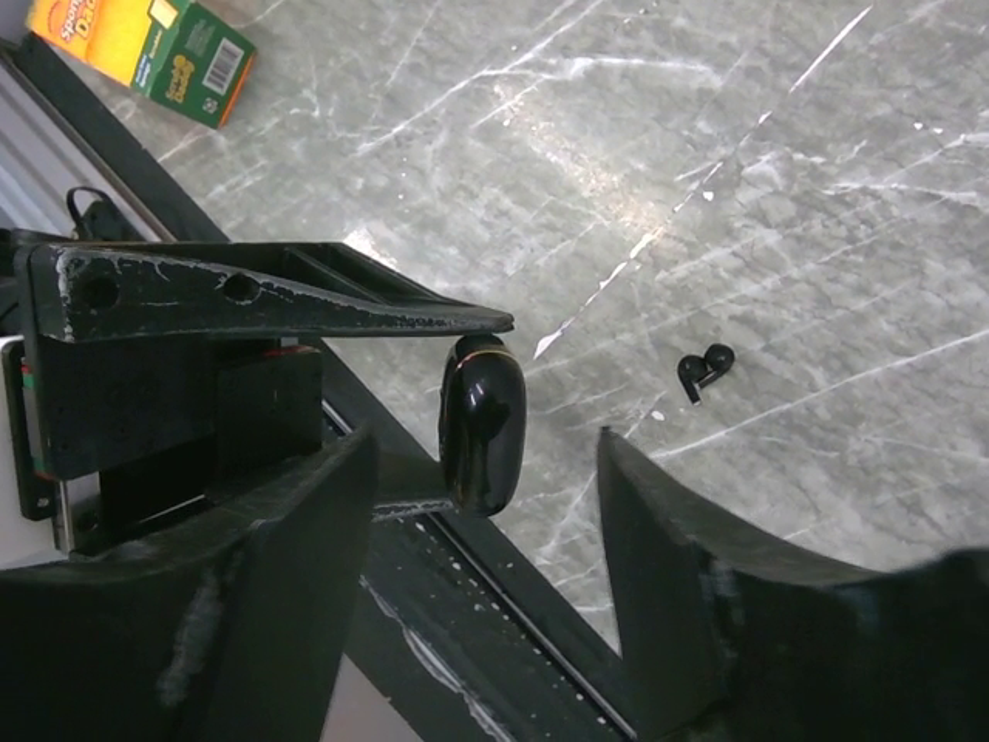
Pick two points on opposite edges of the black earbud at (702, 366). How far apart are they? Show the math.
Real size ≈ 3.4 cm
Edge pixels: (685, 386), (722, 345)
Size in pixels = √((722 - 685)² + (386 - 345)²) = 55 px
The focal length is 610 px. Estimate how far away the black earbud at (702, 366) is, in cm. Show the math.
Distance = focal length × real size / size in pixels = 610 × 3.4 / 55 = 37.7 cm
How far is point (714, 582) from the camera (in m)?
0.063
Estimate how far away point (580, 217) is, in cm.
40.1
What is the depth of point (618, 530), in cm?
11.0
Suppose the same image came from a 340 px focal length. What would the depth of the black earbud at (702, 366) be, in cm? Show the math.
Distance = focal length × real size / size in pixels = 340 × 3.4 / 55 = 21.0 cm
